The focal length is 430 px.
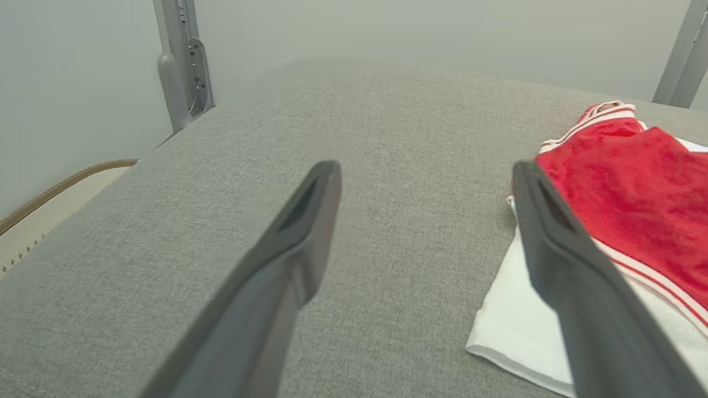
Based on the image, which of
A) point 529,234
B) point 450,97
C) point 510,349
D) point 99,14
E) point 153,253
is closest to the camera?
point 529,234

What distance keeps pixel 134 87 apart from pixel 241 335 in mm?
856

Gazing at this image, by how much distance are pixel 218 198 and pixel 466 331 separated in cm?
19.5

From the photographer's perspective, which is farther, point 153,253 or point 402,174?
point 402,174

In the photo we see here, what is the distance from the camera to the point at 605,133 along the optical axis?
31.5 centimetres

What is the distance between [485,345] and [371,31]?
2.451 feet

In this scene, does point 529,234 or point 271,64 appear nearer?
point 529,234

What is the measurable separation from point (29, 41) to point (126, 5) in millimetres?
200

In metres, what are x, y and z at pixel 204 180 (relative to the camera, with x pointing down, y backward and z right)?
(-0.016, -0.344, -0.113)

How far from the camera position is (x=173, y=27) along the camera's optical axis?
0.878 m

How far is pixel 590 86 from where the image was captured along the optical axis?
2.525ft

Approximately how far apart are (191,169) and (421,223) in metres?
0.190

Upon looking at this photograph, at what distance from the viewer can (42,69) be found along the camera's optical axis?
611 millimetres

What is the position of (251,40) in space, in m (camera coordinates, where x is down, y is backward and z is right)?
(-0.347, -0.940, -0.224)

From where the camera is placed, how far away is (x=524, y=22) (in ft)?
2.430

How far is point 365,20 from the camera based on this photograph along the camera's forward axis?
2.738 feet

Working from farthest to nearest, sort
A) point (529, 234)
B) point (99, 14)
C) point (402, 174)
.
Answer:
1. point (99, 14)
2. point (402, 174)
3. point (529, 234)

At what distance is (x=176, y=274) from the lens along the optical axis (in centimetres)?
27.7

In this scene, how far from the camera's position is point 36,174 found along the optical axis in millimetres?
642

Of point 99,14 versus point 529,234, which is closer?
point 529,234

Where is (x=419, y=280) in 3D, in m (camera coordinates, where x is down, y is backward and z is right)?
(0.049, -0.264, 0.040)

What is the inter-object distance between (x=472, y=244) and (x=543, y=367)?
8.7cm

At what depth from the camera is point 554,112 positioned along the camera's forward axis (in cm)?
43.0
